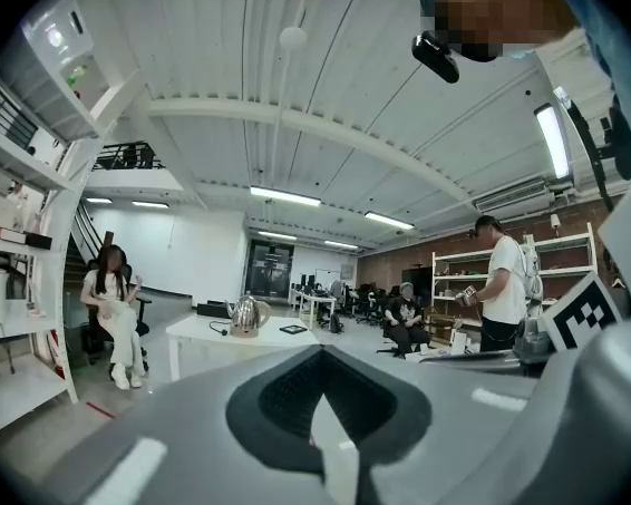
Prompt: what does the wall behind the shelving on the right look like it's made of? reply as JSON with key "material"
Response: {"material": "brick"}

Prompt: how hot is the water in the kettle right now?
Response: I can't tell from the photo how hot any water in the kettle is, or whether there's any in it.

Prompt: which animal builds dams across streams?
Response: The beaver

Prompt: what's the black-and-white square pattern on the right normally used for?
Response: It looks like a fiducial marker, normally used so cameras can track position and orientation.

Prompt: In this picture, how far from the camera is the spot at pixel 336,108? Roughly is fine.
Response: 1.5 m

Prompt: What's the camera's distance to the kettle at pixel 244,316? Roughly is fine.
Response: 0.8 m

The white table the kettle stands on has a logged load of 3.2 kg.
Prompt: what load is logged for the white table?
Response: The logged load for the white table is 3.2 kg.

